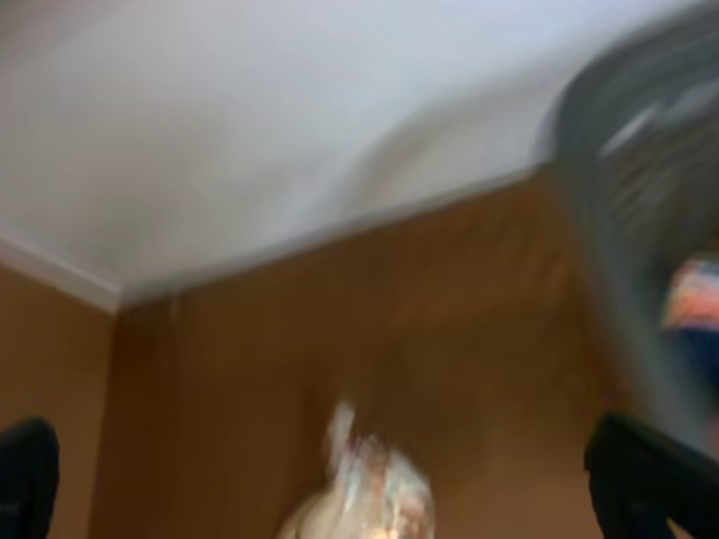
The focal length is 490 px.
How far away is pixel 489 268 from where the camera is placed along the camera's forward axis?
1.736 feet

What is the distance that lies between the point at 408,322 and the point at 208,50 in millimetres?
331

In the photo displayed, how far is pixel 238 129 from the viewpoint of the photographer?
47.0 cm

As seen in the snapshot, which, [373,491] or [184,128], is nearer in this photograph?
[373,491]

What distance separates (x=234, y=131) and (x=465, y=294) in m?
0.291

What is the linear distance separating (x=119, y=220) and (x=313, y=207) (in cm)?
23.6

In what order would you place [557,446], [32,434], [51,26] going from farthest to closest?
[557,446] > [51,26] > [32,434]

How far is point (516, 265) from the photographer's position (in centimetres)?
51.8

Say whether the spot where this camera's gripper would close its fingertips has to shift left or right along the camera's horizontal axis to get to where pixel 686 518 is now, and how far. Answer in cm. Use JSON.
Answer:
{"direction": "right", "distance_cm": 5.4}

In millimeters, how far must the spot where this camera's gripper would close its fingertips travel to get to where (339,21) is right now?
370

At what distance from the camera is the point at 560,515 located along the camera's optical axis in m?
0.415

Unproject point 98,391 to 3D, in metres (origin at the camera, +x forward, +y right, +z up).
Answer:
(0.657, -0.362, -0.169)

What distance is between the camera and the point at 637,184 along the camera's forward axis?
0.326 m

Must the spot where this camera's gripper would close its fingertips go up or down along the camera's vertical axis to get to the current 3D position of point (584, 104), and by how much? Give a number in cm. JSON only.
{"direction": "up", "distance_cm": 11.9}

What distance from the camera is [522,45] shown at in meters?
0.419

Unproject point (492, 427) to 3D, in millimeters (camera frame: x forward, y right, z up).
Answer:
(463, 125, -150)

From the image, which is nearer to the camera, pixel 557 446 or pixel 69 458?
pixel 69 458

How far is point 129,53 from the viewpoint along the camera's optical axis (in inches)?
15.37

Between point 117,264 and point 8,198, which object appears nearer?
point 8,198

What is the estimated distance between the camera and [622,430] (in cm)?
9.1

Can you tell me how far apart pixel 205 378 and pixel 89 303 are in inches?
8.75

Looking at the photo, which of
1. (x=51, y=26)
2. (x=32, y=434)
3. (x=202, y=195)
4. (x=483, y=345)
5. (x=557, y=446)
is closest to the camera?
(x=32, y=434)

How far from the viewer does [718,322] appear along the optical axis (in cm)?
35.7

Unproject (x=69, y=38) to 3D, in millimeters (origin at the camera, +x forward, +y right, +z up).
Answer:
(375, -230, 183)

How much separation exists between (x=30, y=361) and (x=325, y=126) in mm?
459

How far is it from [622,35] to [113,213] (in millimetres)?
550

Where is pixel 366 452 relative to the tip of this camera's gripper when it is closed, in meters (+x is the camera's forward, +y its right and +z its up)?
(0.322, 0.010, -0.124)
